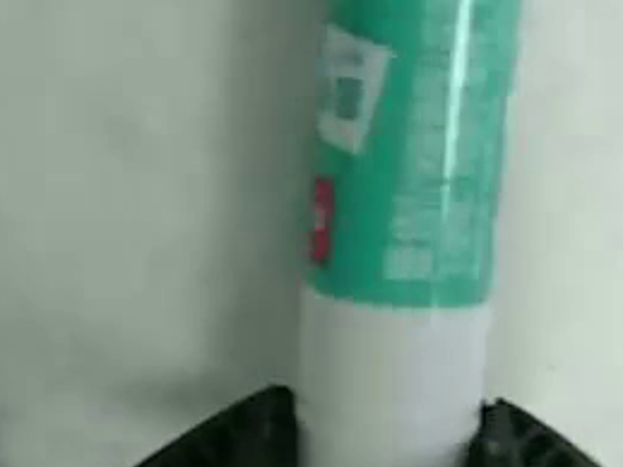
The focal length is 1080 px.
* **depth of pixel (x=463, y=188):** 11.1 centimeters
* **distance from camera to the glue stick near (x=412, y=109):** 10.9 centimeters
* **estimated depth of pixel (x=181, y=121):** 12.3 centimeters
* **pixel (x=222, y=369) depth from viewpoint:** 12.9 centimeters
